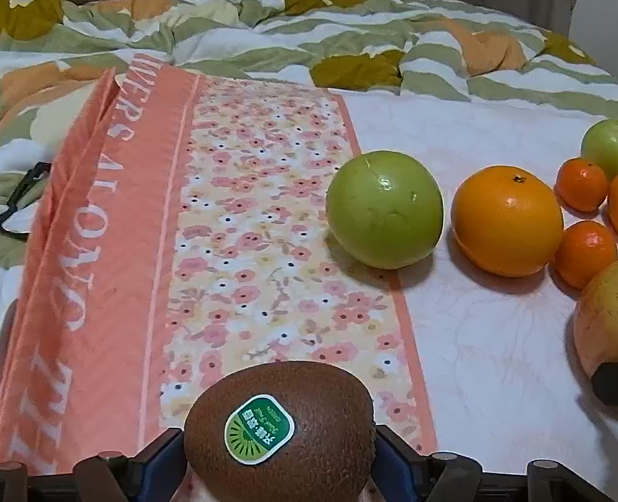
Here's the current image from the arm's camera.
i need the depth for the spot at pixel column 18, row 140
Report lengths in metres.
0.590 metres

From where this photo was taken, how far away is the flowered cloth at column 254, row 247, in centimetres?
23.3 centimetres

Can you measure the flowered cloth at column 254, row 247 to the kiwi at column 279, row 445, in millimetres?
128 millimetres

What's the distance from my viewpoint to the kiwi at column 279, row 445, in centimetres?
11.9 centimetres

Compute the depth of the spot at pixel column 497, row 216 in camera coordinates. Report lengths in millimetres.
203 millimetres

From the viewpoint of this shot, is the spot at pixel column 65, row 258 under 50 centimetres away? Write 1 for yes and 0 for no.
1

